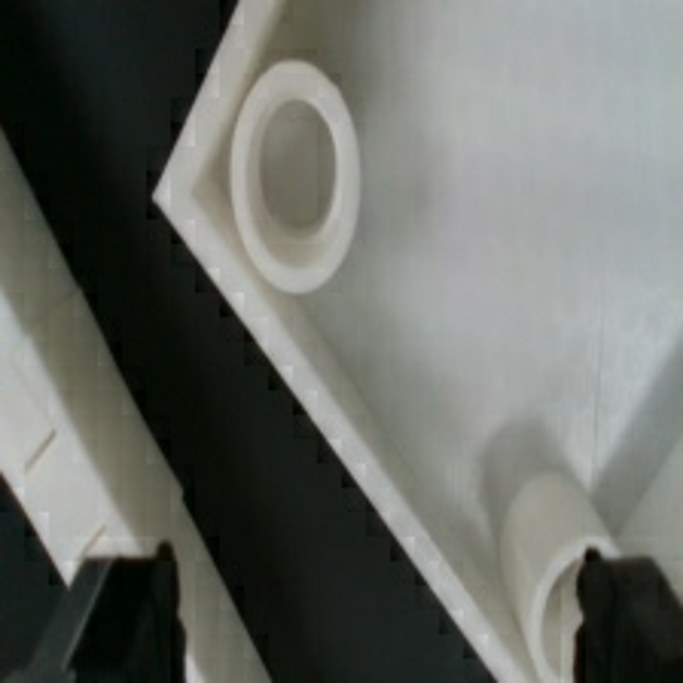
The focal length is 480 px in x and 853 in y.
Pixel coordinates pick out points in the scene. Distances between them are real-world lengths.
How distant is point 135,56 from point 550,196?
0.420ft

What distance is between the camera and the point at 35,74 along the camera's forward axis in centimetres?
13.9

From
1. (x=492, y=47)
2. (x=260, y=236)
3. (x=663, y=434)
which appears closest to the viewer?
(x=260, y=236)

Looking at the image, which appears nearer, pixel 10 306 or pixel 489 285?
pixel 10 306

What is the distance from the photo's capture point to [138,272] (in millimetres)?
150

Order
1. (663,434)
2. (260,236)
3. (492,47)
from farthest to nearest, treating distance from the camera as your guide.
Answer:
(663,434) > (492,47) > (260,236)

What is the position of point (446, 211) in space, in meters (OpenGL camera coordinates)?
(0.032, 0.022, -0.152)

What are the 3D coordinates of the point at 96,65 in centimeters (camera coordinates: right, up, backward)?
(-7.3, 4.4, -14.0)

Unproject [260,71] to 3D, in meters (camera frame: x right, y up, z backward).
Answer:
(-0.025, 0.043, -0.139)

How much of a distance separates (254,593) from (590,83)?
144 mm

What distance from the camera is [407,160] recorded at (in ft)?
0.486

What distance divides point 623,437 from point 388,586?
88 mm

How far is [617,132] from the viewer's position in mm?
150

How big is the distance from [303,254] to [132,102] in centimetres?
5.9

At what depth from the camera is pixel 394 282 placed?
154mm

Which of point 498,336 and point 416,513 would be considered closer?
point 416,513

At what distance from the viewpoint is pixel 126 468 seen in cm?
14.6

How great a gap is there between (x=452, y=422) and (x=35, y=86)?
14.1cm

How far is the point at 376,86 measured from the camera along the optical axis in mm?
144

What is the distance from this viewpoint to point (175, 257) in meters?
0.150

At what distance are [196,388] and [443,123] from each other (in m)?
0.092

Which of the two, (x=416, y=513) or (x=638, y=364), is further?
(x=638, y=364)

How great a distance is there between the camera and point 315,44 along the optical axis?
0.462 ft
